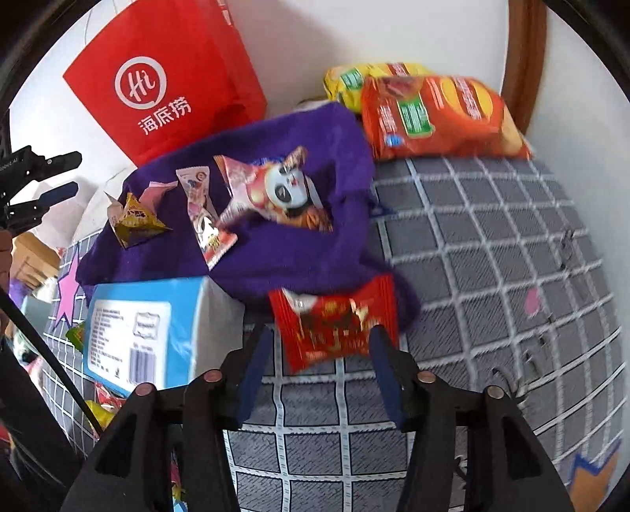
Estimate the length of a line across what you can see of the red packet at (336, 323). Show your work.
Real span ≈ 7.2 cm
Endpoints: (279, 332), (398, 314)
Span in pixels = √((398 - 279)² + (332 - 314)²) = 120 px
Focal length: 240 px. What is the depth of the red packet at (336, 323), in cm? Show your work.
Depth = focal length × real span / span in pixels = 240 × 7.2 / 120 = 14.4 cm
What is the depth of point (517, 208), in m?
0.170
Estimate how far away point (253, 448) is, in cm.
13.0
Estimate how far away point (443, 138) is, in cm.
18.8
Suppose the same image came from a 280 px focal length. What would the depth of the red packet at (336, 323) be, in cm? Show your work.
Depth = focal length × real span / span in pixels = 280 × 7.2 / 120 = 16.8 cm
